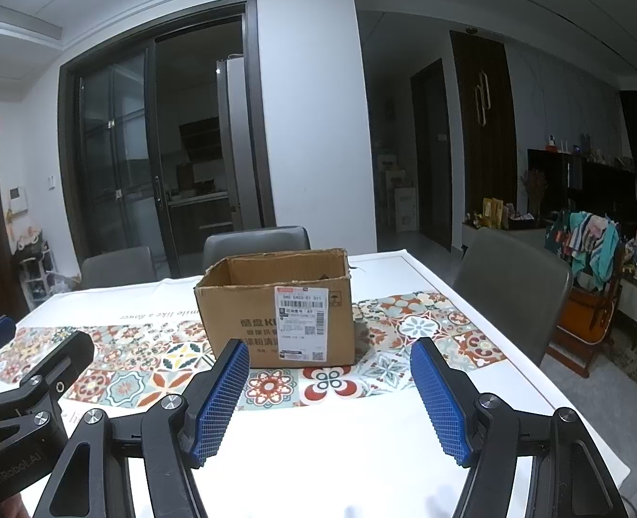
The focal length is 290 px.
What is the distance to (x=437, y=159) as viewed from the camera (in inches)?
118.40

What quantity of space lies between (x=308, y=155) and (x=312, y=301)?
52.66 inches

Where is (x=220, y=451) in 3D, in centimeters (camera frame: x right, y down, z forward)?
(-12.3, 23.7, 29.3)

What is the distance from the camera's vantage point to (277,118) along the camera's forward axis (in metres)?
1.496

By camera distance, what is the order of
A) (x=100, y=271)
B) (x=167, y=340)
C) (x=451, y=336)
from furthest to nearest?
(x=100, y=271)
(x=167, y=340)
(x=451, y=336)

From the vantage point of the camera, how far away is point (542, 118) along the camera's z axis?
2191mm

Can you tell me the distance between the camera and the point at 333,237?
173.7 centimetres

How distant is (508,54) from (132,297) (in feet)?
11.662

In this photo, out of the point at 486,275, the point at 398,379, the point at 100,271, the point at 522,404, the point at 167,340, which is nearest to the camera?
the point at 522,404

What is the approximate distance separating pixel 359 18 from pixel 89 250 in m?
2.959

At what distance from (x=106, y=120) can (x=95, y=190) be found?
0.504 m

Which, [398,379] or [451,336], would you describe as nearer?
[398,379]

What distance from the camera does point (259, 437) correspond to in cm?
31.7

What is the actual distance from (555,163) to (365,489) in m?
3.369

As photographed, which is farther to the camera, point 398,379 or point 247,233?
point 247,233

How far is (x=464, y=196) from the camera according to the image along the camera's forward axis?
8.170ft

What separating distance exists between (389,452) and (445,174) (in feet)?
10.228

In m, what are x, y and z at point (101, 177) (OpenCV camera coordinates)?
(-1.527, -0.578, 1.595)

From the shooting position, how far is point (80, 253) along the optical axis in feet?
5.413

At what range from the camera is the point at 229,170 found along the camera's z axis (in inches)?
71.46

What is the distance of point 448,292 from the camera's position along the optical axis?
615 mm

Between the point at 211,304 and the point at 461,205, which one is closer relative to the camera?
the point at 211,304

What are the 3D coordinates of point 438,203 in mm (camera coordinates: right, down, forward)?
(1376, -641, 3160)
